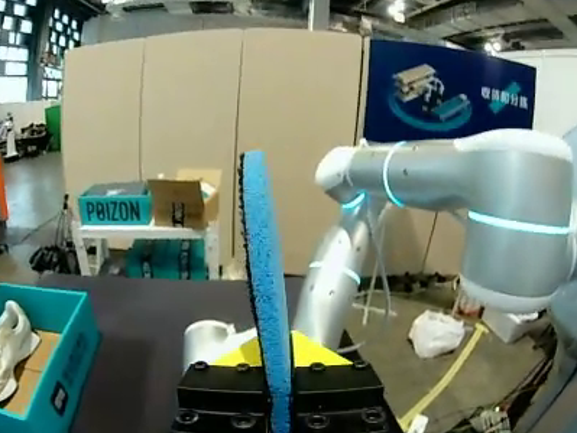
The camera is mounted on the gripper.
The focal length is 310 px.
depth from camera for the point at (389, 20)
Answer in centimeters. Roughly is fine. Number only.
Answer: 642
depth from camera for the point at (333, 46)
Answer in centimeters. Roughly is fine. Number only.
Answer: 178
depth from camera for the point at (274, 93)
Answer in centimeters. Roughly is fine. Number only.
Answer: 192
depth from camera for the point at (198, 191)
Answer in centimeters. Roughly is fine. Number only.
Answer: 139
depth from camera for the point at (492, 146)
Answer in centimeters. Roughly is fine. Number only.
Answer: 24
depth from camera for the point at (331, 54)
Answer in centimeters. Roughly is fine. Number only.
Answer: 180
